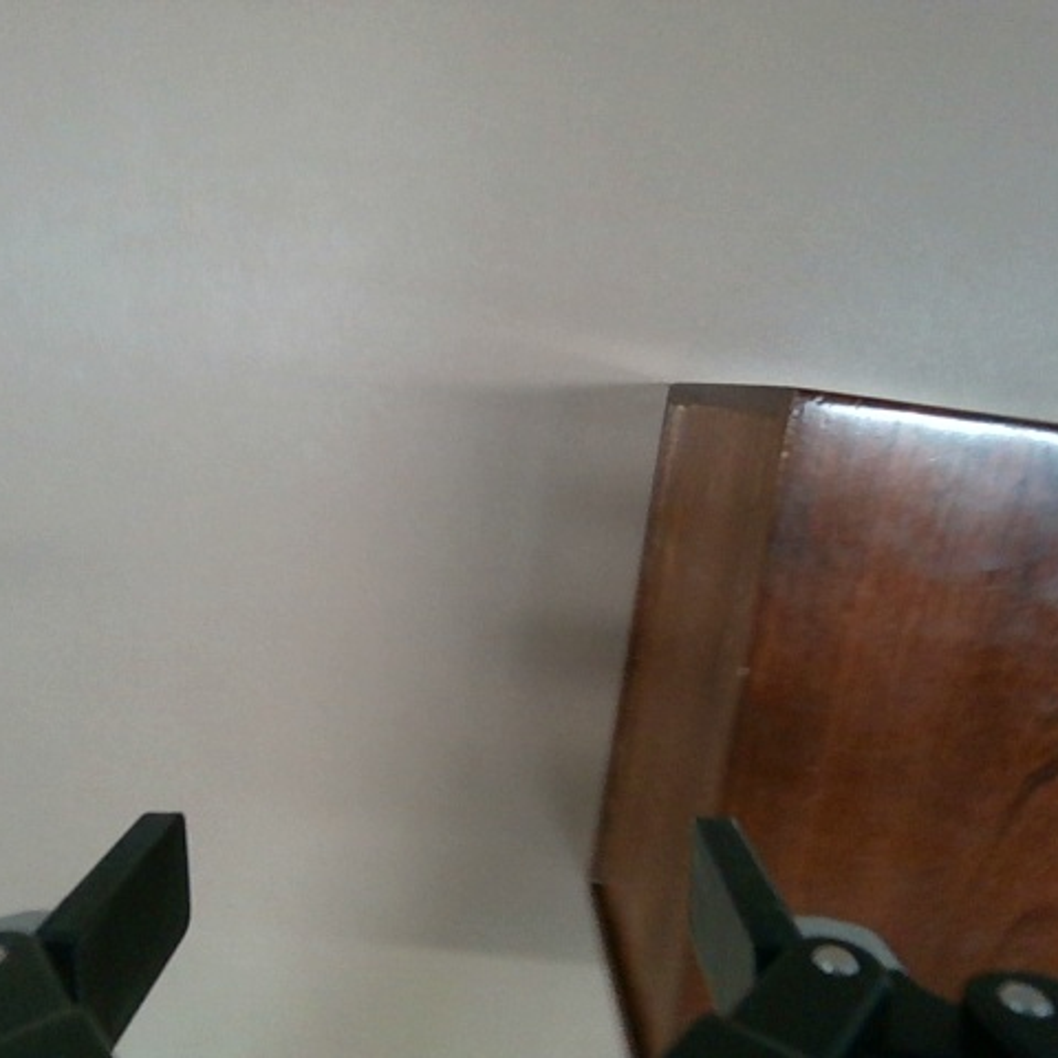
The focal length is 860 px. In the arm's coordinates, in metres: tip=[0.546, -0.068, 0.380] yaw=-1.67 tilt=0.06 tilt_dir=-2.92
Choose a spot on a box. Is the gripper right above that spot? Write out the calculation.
Box: pixel (926, 704)
Where the gripper would land: (463, 545)
Offset right in the picture ≈ 0.192 m
Offset up in the picture ≈ -0.037 m
Picture right, in the arm's axes = (cos(yaw), sin(yaw)) = (cos(-1.67), sin(-1.67)) = (-0.099, -0.995)
Picture up, in the arm's axes = (-sin(yaw), cos(yaw)) = (0.995, -0.099)
Move = offset right × picture right + offset up × picture up = 0.192 × (-0.099, -0.995) + (-0.037) × (0.995, -0.099) = (-0.056, -0.187) m
Target = tip + move = (0.546, -0.068) + (-0.056, -0.187) = (0.490, -0.255) m
Distance to move = √((-0.056)² + (-0.187)²) = 0.195 m
Lined up (within 0.02 m)? 0.195 ≥ 0.02, so no
